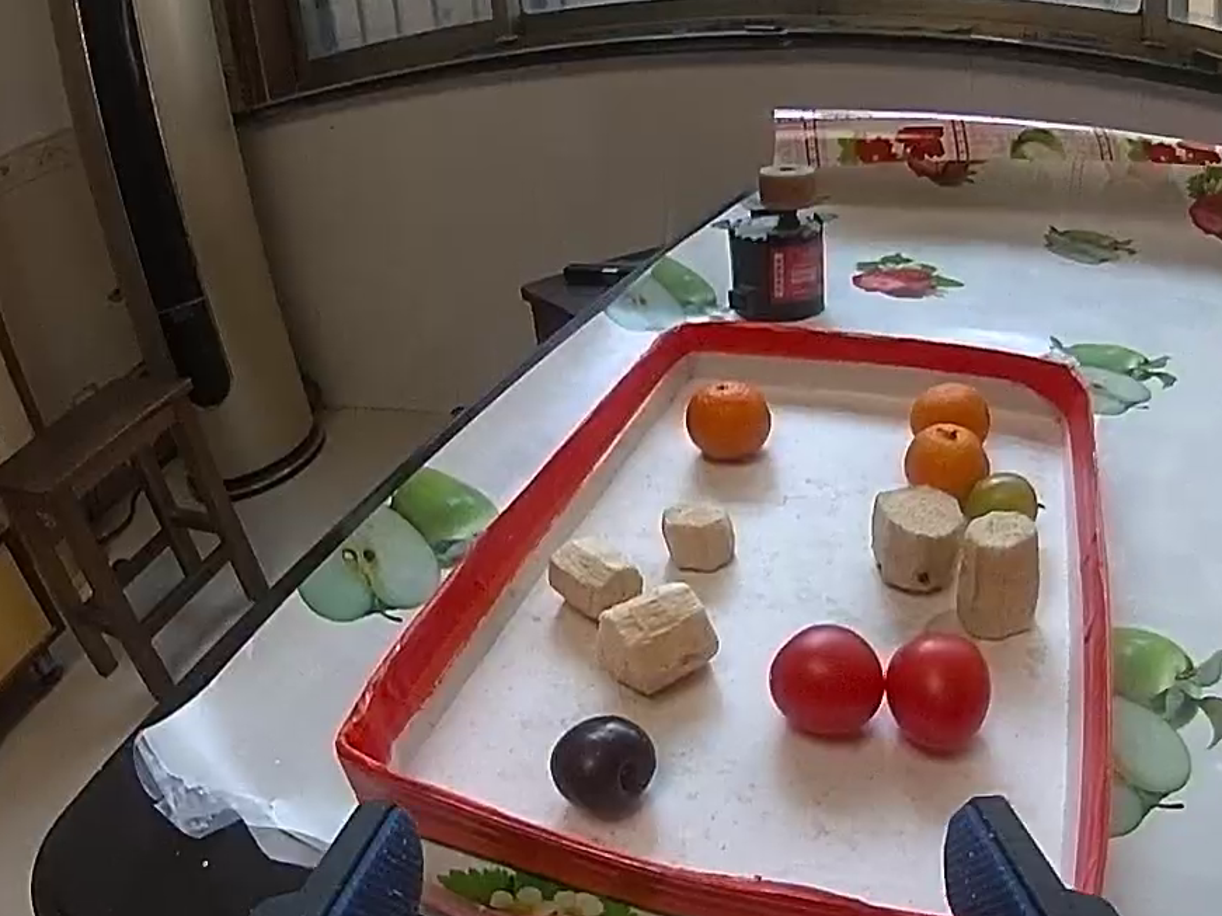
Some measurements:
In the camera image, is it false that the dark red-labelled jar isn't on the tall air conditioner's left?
no
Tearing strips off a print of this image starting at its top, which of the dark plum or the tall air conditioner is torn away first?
the tall air conditioner
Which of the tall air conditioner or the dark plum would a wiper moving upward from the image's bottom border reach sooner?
the dark plum
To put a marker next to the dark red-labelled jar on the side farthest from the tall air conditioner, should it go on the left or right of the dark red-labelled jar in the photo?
right
